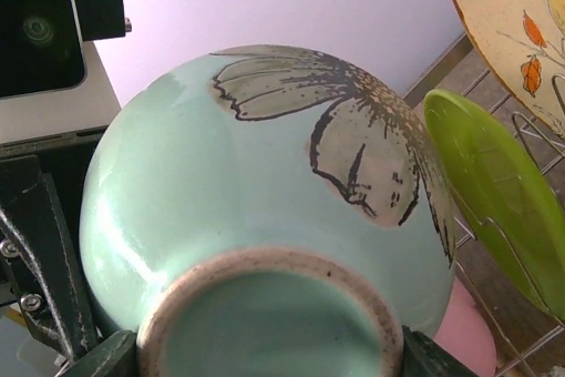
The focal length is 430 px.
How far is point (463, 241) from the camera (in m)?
0.365
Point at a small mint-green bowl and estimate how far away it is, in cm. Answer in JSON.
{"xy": [268, 223], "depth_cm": 8.5}
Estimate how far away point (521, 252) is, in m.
0.245
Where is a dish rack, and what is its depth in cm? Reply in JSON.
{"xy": [558, 366], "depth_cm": 25.1}
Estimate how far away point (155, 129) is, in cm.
10.1
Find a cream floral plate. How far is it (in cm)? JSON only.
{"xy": [536, 0], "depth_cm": 24.5}
